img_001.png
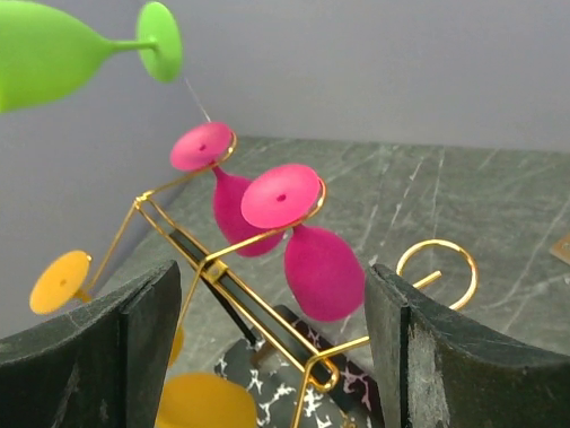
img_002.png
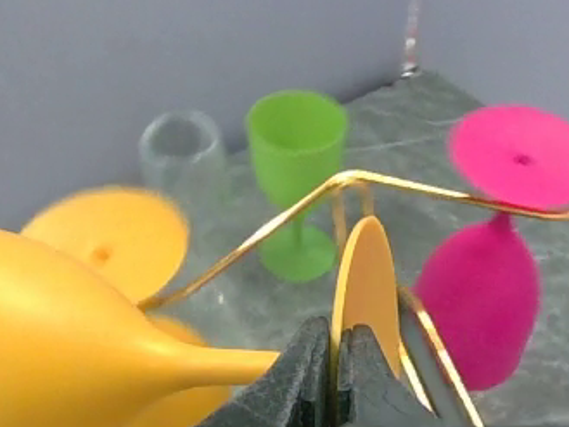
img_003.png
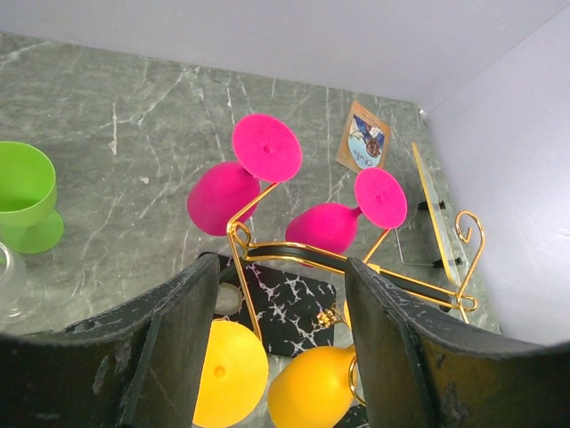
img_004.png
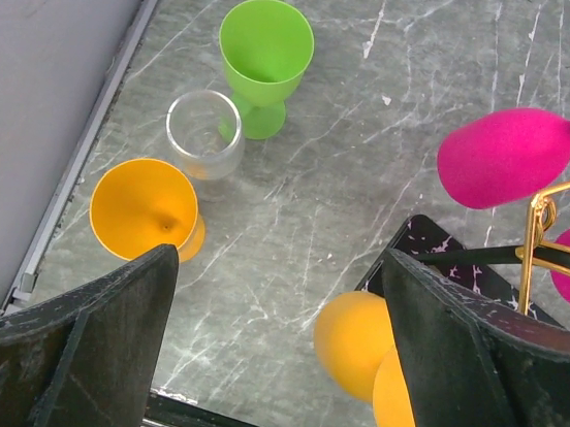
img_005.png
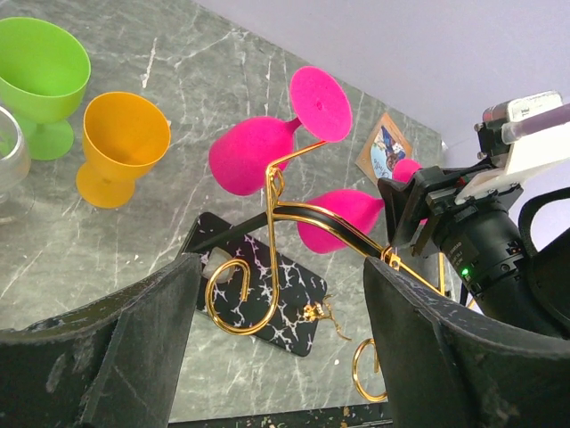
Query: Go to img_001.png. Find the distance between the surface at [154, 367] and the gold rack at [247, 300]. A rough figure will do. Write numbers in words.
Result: Twenty-four centimetres
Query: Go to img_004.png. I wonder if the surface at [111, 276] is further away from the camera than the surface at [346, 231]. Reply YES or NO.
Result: NO
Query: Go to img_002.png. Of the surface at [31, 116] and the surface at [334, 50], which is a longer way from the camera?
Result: The surface at [334, 50]
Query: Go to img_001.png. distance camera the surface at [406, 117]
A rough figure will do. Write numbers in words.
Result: Eighty-two centimetres
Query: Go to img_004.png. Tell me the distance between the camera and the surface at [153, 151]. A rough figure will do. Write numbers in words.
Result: Forty-nine centimetres
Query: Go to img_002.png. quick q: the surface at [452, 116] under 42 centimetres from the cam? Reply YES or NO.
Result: NO
